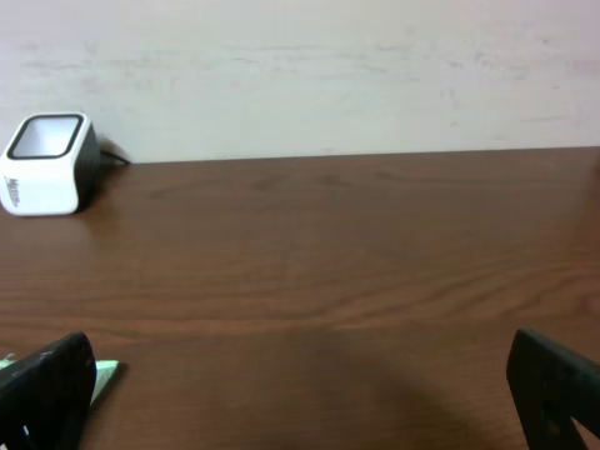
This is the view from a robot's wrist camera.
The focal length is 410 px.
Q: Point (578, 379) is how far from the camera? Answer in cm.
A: 7.6
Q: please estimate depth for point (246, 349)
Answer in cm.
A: 29.9
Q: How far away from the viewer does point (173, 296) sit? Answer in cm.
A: 34.7
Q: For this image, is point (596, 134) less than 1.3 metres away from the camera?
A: yes
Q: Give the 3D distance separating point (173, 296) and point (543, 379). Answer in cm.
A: 30.8
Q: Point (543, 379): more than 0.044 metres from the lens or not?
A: yes
